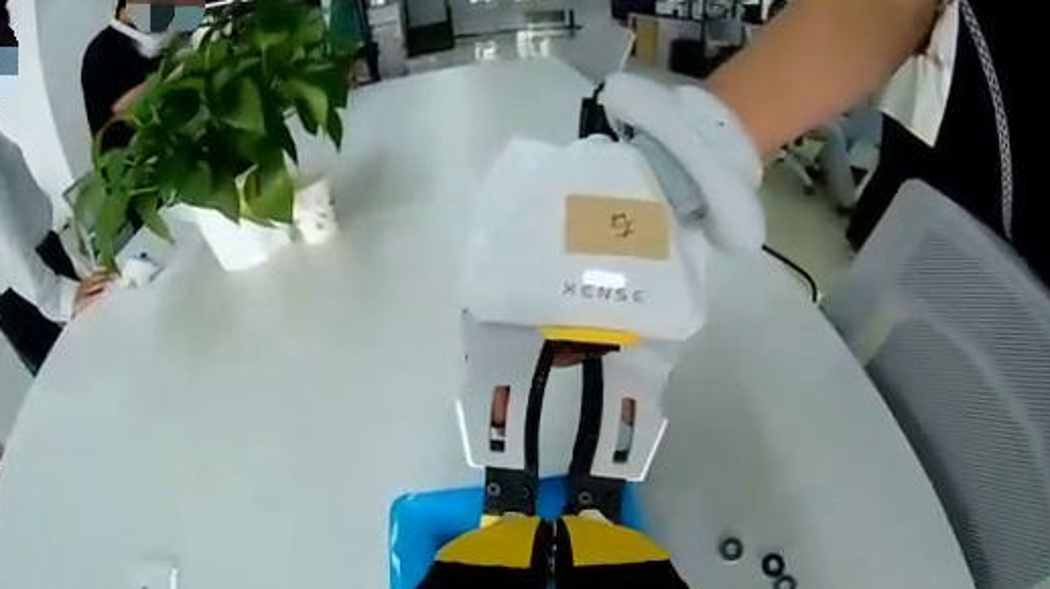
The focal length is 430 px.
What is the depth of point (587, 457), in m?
0.168
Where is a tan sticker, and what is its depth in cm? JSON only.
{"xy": [606, 226], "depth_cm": 10.2}
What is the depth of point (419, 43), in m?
4.516
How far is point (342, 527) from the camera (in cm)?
23.0
